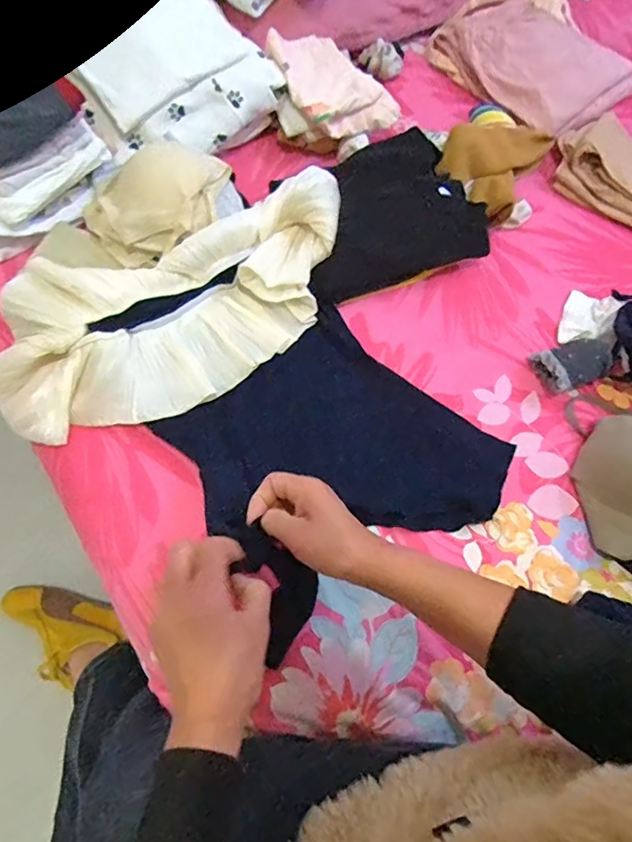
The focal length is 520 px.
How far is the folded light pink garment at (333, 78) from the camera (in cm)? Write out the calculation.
Edges: (269, 30), (396, 122)
Physical size ~ 22.4 cm
Apparent size = sqrt((396 - 269)**2 + (122 - 30)**2) = 157 px
Depth = focal length * physical size / apparent size = 520 * 22.4 / 157 = 74.2 cm
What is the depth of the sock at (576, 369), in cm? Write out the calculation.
Edges: (533, 372), (614, 343)
Physical size ~ 10.2 cm
Apparent size = sqrt((614 - 533)**2 + (372 - 343)**2) = 86 px
Depth = focal length * physical size / apparent size = 520 * 10.2 / 86 = 61.7 cm
